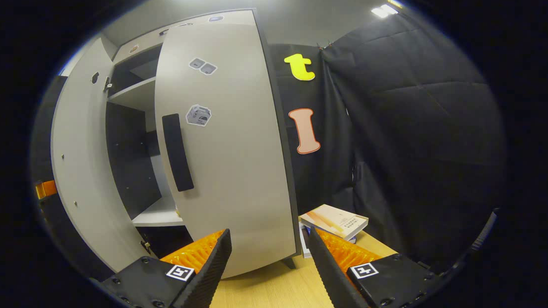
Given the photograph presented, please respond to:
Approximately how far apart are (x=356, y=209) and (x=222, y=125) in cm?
102.9

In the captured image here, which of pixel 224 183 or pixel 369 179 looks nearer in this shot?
pixel 224 183

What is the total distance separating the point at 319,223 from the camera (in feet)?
1.84

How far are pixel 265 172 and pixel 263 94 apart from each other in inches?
7.41

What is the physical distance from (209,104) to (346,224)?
0.63 meters

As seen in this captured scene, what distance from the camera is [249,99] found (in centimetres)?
30.3

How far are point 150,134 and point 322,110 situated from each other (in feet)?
3.31

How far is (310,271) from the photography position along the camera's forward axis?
0.39 m

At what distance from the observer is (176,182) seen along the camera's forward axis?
22.9 cm

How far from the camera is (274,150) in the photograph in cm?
32.9

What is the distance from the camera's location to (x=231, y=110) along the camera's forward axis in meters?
0.29

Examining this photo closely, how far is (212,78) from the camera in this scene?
0.868 feet

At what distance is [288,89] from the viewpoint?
0.92 m

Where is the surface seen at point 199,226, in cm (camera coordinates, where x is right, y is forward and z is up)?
(-14.9, 25.9, -16.2)

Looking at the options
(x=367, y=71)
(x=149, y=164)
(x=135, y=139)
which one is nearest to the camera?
(x=135, y=139)

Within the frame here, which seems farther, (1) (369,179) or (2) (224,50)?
(1) (369,179)

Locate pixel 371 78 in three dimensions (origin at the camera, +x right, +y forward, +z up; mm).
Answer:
(560, 683, 504)

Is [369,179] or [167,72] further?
[369,179]

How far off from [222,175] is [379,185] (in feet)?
3.10

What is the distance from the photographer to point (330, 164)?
1.00 m

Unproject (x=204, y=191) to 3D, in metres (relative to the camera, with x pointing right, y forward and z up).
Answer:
(-0.129, 0.266, -0.078)

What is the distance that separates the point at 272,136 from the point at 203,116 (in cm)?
14.7

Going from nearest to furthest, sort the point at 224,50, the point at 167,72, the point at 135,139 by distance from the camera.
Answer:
1. the point at 167,72
2. the point at 224,50
3. the point at 135,139
